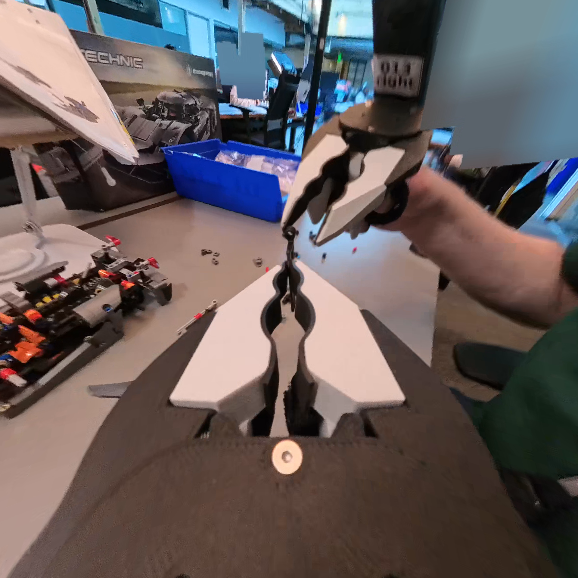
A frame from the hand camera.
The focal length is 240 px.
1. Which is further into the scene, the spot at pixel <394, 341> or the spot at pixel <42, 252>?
the spot at pixel <42, 252>
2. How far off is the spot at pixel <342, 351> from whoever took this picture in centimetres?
around 7.7 cm
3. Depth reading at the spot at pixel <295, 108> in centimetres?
around 302.2 cm
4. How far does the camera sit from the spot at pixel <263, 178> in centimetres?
around 47.3 cm
